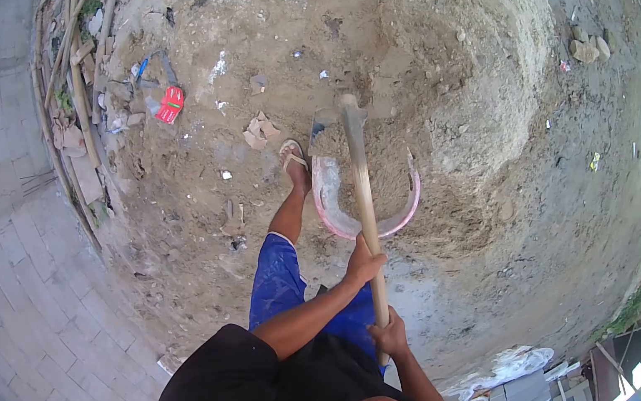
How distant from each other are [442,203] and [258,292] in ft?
3.08

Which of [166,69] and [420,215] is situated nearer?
[166,69]

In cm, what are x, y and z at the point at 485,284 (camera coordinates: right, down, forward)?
(106.8, 56.0, 135.1)

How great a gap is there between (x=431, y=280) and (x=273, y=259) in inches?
44.92

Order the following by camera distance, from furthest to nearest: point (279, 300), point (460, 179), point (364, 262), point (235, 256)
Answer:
point (235, 256) > point (460, 179) > point (279, 300) > point (364, 262)

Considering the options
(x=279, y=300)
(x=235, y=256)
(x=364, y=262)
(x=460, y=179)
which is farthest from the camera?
(x=235, y=256)

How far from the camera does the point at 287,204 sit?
94.4 centimetres

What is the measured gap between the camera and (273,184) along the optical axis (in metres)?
1.17

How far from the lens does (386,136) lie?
0.93 meters

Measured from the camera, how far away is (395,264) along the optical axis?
1382mm

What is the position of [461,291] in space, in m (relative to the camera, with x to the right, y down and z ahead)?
(0.903, 0.595, 1.399)

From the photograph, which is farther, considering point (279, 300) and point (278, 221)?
point (278, 221)

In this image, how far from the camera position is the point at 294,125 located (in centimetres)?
98.4

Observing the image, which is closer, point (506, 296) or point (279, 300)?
point (279, 300)

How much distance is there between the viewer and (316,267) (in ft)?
4.70

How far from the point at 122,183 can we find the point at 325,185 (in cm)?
125.1

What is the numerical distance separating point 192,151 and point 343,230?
0.77 metres

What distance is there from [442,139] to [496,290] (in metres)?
1.26

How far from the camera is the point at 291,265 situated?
73.1cm

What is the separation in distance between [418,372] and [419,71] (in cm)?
88.8

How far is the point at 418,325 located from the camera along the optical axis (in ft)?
5.18

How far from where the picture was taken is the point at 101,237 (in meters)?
1.31

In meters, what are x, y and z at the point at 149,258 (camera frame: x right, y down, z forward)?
(-1.119, 0.400, 1.390)
